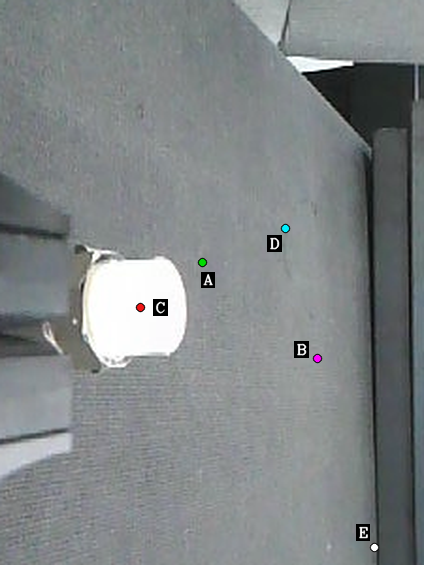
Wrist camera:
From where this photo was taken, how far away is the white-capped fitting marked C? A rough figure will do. Roughly 29 centimeters.
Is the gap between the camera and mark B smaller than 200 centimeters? Yes.
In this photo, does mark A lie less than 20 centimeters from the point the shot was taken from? No.
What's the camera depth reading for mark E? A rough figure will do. Roughly 92 centimeters.
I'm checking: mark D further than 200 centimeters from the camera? No.
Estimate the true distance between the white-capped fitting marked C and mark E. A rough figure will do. Roughly 71 centimeters.
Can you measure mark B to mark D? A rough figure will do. Roughly 13 centimeters.
